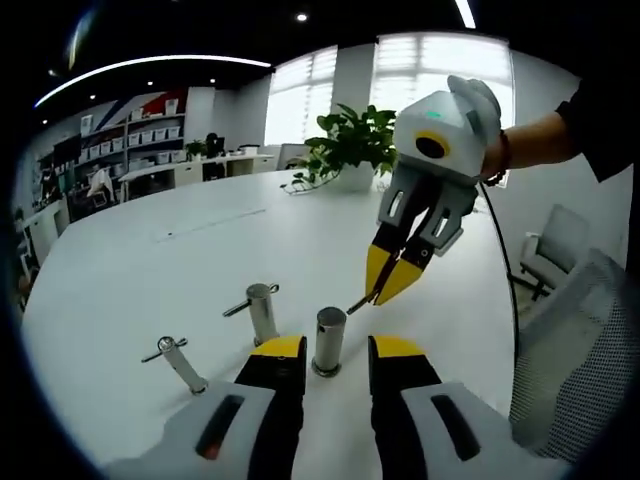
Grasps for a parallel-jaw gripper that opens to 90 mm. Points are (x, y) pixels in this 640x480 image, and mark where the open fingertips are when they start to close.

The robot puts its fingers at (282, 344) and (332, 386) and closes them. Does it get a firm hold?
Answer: No

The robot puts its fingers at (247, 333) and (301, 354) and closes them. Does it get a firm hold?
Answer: No

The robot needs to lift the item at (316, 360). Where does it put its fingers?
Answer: [[300, 340], [355, 347]]

